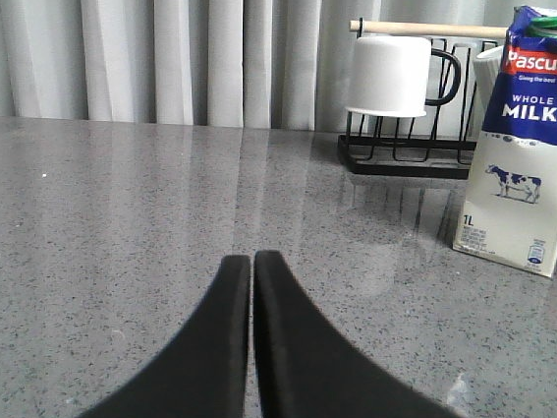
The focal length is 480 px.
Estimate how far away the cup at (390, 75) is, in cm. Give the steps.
Actual span: about 12.5 cm
Edge pixels: (351, 72), (460, 81)
Span in the image = sqrt((460 - 351)^2 + (81 - 72)^2) = 109 px
Distance = focal length * actual span / span in the image = 480 * 12.5 / 109 = 55.0 cm
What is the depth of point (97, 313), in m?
0.313
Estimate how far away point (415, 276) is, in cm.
37.6
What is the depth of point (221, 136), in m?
0.722
